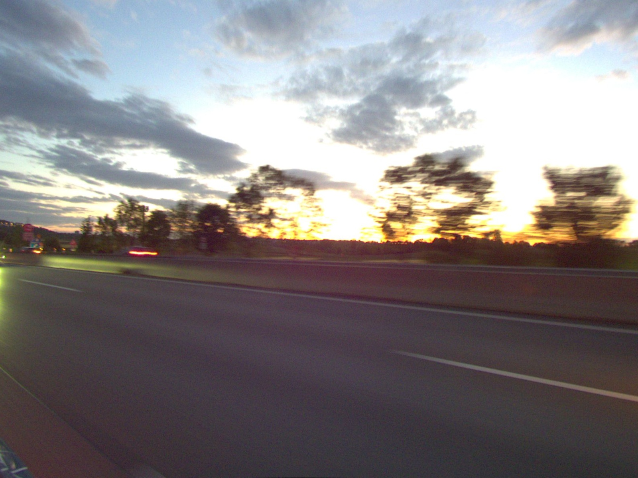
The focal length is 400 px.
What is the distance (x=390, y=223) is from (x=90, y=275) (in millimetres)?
23682

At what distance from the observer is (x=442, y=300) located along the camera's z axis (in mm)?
9342

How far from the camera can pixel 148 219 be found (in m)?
68.4

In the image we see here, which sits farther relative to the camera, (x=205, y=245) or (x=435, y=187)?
(x=205, y=245)

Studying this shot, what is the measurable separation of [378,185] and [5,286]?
30411 mm

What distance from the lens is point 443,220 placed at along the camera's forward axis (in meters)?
31.7

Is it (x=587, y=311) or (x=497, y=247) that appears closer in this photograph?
(x=587, y=311)

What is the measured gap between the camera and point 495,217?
101ft

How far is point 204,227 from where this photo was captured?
173 ft

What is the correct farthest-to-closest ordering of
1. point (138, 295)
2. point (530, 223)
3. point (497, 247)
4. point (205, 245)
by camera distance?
point (205, 245) → point (497, 247) → point (530, 223) → point (138, 295)

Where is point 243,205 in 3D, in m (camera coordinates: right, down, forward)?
(-8.92, -3.85, 46.61)

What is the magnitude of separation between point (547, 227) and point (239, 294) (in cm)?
2394

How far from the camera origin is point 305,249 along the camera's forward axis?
41804 millimetres

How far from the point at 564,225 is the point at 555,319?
74.6 feet

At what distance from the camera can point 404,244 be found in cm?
3522

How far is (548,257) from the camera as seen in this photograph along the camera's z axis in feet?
91.8

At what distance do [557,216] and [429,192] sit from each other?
391 inches

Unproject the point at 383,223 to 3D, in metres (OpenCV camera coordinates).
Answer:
(5.66, -1.33, 35.29)

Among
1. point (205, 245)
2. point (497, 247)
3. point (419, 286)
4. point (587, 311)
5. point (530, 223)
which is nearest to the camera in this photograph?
point (587, 311)

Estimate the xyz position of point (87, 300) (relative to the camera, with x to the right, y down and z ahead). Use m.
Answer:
(-6.28, 1.61, 10.51)

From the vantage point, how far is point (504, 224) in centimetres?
3284

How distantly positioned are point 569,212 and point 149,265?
26745 mm

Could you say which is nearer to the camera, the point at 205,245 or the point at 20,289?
the point at 20,289
